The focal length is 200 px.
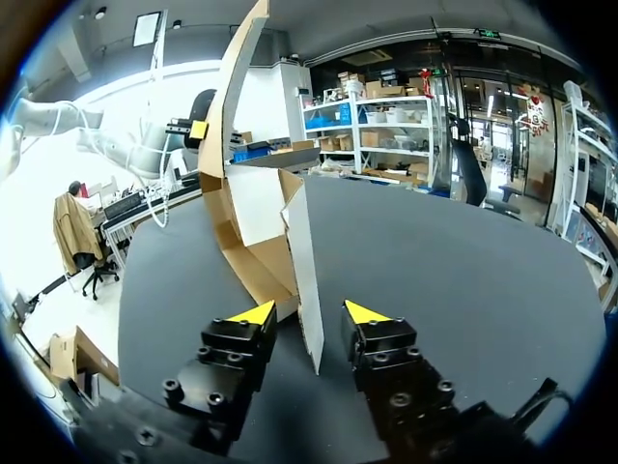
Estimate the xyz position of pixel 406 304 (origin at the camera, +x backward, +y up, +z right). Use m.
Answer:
(-0.180, -0.073, 0.095)

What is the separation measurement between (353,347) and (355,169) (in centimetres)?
313.2

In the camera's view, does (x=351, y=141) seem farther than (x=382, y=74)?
Yes

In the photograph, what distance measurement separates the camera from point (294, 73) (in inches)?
120.23

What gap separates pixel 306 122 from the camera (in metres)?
3.447

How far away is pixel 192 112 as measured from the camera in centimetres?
26.3

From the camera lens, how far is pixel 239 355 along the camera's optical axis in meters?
0.067

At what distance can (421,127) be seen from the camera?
1972 mm

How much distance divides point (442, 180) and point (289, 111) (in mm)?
2837

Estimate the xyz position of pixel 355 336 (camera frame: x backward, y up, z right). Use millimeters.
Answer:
(-81, -47, 20)

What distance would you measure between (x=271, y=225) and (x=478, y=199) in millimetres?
1488

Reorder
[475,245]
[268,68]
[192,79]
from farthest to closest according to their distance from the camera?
[268,68] > [192,79] > [475,245]

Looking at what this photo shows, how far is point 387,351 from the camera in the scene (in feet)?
0.229

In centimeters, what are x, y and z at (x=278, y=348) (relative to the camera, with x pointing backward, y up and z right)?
(-15.3, -10.0, -2.8)

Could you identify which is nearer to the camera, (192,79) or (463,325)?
(463,325)

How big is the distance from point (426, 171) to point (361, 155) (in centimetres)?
104.8

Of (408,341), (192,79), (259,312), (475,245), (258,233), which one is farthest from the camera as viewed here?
(192,79)

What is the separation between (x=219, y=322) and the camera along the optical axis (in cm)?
8.2

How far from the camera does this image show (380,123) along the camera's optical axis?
2.387m

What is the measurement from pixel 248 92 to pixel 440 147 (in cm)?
325.6

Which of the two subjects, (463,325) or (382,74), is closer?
(463,325)

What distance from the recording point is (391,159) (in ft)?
9.483

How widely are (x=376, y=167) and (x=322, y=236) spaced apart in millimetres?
3145
